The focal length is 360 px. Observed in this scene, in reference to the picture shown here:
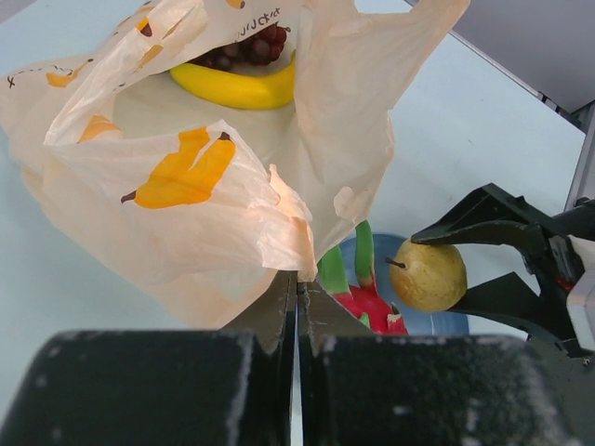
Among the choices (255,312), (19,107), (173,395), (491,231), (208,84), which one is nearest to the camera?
(173,395)

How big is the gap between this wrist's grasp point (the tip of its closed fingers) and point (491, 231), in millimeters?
206

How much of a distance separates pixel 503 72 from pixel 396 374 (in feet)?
2.276

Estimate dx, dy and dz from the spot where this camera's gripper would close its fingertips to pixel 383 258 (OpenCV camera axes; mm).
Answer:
(94, 19, 255)

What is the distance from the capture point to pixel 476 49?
58.8cm

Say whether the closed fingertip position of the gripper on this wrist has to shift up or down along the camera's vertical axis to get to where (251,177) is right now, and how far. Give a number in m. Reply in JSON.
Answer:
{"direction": "up", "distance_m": 0.034}

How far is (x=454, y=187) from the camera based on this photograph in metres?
0.481

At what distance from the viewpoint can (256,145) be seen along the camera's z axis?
41.7 centimetres

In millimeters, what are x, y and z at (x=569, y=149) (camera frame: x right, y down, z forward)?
(423, -121, 566)

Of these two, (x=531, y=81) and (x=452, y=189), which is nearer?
(x=452, y=189)

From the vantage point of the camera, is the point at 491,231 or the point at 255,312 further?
the point at 491,231

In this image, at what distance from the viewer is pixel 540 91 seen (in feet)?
2.106

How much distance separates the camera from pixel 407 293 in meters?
0.337

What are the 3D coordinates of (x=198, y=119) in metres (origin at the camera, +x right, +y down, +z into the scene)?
(-0.115, -0.119, 0.406)

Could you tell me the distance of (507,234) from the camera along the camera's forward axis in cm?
27.9

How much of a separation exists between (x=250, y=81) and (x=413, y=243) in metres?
0.250

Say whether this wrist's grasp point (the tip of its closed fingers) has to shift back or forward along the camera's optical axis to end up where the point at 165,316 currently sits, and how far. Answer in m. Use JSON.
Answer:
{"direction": "forward", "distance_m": 0.191}

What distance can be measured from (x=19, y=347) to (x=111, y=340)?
35.8cm

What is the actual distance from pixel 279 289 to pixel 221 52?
378 mm

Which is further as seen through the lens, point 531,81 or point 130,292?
point 531,81

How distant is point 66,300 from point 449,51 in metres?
0.607

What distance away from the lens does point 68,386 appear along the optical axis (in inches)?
1.25

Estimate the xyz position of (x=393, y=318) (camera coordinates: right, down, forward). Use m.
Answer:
(0.078, 0.077, 0.303)

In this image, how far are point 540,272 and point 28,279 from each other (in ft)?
1.436

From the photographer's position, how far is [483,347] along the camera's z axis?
3.4cm

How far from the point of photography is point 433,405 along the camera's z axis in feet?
0.101

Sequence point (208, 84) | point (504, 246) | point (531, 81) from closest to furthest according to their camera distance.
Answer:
1. point (208, 84)
2. point (504, 246)
3. point (531, 81)
